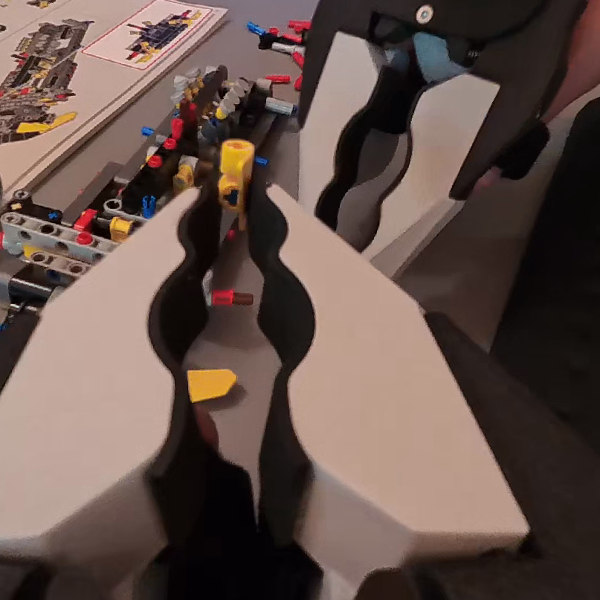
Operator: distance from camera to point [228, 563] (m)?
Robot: 0.190 m.
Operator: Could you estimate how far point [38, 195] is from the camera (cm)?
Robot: 28.0 cm.
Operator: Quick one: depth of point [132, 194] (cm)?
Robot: 23.4 cm.
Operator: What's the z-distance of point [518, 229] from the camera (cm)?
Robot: 31.5 cm.
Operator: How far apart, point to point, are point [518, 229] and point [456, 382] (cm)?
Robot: 24.8 cm.
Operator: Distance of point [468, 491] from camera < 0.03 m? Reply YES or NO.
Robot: NO.
